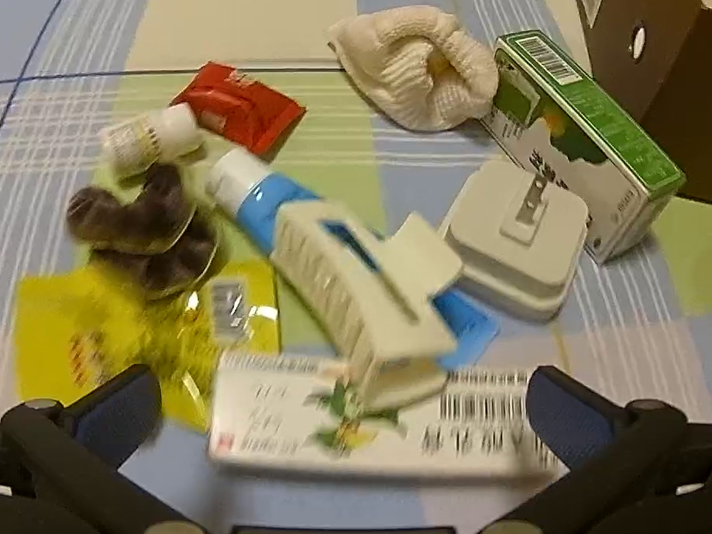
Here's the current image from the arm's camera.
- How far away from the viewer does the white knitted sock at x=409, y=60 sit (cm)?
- I'd say 28.2 cm.
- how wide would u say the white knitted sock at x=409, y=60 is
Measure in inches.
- Maybe 3.1 in.
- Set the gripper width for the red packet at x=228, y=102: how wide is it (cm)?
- roughly 3.5 cm
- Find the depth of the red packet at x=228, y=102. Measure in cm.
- The red packet at x=228, y=102 sits about 28.9 cm away.
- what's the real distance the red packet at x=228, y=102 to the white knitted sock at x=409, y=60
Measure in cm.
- Around 9.5 cm, point to point.
